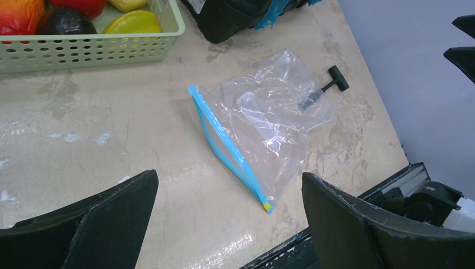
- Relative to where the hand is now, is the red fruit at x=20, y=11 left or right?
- Left.
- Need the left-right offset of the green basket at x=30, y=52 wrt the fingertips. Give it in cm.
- Left 23.9 centimetres.
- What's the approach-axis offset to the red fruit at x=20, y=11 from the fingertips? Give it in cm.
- Roughly 22.1 centimetres.
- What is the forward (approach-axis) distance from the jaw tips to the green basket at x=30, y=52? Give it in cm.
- Roughly 17.8 centimetres.
